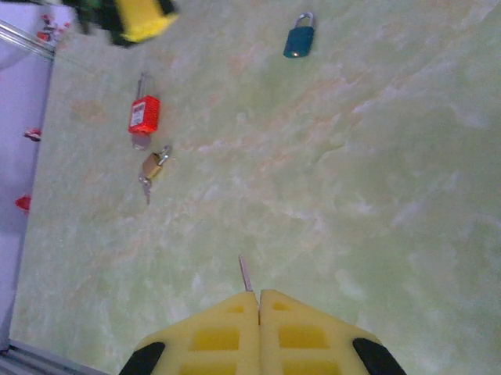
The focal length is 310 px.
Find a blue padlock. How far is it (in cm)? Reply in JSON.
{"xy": [297, 40], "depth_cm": 27.8}
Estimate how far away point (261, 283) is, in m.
0.27
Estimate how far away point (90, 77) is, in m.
0.58
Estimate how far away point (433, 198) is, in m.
0.20
